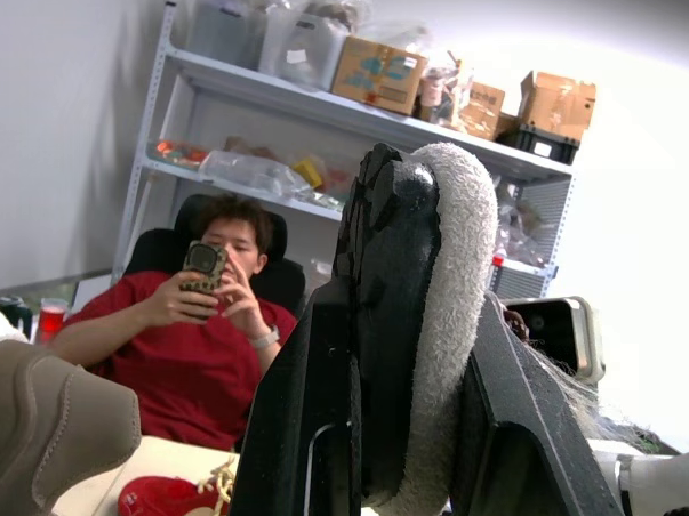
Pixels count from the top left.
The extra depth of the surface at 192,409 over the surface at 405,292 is 82 centimeters.
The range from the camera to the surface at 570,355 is 23 centimeters.
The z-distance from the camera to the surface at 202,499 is 49 centimeters.
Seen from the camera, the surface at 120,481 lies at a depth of 55 centimeters.
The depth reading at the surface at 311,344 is 7 centimeters.
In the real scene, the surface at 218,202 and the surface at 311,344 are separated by 112 centimeters, point to point.
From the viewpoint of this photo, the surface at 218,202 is 114 centimeters away.
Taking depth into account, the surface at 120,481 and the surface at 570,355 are 56 centimeters apart.
